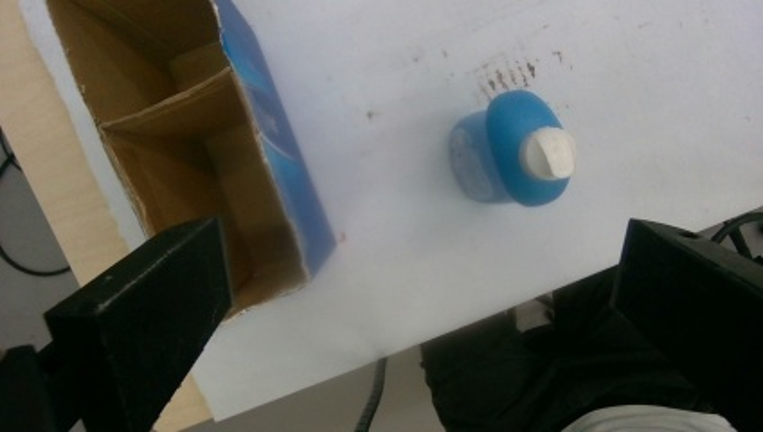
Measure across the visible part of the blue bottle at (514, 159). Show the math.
Physical size ≈ 7.6 cm
Edges: (483, 112), (542, 202)
Size in pixels = √((542 − 483)² + (202 − 112)²) = 108 px
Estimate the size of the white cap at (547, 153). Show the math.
Physical size ≈ 3.1 cm
Edges: (547, 128), (547, 179)
Size in pixels = 179 − 128 = 51 px
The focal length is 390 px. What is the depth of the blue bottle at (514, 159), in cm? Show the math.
Depth = focal length × physical size ÷ size in pixels = 390 × 7.6 ÷ 108 = 27.4 cm
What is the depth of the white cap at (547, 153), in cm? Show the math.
Depth = focal length × physical size ÷ size in pixels = 390 × 3.1 ÷ 51 = 23.7 cm
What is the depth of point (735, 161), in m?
0.43
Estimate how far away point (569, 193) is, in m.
0.43
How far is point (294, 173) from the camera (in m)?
0.34
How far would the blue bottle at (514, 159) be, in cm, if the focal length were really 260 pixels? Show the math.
Depth = focal length × physical size ÷ size in pixels = 260 × 7.6 ÷ 108 = 18.3 cm
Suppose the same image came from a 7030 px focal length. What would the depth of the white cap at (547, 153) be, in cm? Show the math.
Depth = focal length × physical size ÷ size in pixels = 7030 × 3.1 ÷ 51 = 427.3 cm
